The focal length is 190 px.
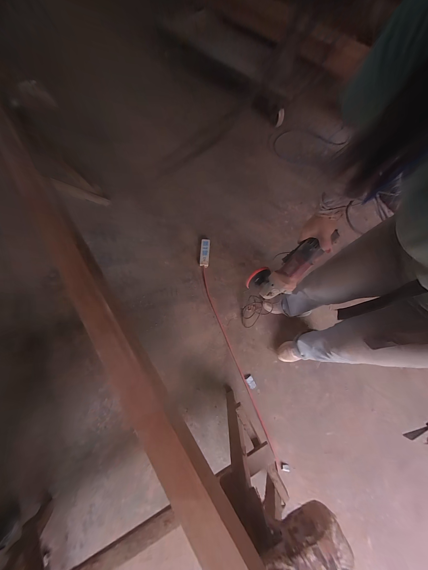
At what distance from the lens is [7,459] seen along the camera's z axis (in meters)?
0.941

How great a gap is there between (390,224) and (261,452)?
36.12 inches

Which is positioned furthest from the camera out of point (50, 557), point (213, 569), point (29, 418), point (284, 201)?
point (284, 201)

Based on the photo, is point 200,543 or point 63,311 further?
point 63,311

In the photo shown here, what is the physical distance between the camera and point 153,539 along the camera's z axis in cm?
66.7

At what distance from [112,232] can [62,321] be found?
610mm

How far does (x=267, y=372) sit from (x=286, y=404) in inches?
7.02

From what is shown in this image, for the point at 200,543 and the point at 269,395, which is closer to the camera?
the point at 200,543

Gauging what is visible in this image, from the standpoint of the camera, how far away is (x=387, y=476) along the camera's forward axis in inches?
35.80

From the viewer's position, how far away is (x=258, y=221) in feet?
4.408

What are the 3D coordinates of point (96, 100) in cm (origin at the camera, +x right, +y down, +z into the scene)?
(-56.4, -88.2, 88.8)

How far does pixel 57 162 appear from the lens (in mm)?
914

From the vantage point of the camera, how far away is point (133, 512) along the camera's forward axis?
81.2cm

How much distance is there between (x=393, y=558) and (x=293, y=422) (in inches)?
26.16

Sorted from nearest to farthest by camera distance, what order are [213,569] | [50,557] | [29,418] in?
[213,569] → [50,557] → [29,418]

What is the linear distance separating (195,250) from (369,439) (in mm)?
1397

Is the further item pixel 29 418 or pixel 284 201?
pixel 284 201

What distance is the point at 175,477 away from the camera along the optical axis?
0.344 m

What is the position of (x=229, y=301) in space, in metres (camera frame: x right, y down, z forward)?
(0.096, 0.099, 1.116)

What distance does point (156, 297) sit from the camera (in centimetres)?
110.7

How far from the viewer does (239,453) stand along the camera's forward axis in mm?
641

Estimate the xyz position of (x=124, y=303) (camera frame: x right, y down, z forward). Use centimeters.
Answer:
(-51.1, 10.6, 105.8)

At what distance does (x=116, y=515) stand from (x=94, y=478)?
0.173m
